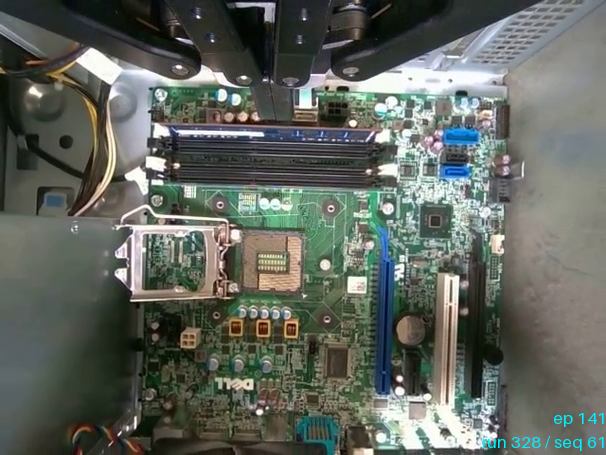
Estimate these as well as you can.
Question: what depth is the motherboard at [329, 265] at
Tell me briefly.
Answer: About 256 mm.

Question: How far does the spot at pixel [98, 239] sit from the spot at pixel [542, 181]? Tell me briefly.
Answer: I get 263 mm.

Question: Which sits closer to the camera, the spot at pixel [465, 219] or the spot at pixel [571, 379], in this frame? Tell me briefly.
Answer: the spot at pixel [571, 379]

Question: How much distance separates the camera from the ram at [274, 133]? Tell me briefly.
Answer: It's about 240 mm away.

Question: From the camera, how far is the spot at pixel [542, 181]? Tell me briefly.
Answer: I'd say 224 mm.

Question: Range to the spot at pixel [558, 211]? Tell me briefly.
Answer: 210 mm.

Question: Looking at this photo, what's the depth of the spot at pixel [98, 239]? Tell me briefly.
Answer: Estimated at 211 mm.

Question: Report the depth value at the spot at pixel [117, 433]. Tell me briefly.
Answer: I'd estimate 237 mm.

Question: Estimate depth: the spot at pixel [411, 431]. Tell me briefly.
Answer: It's 256 mm away.

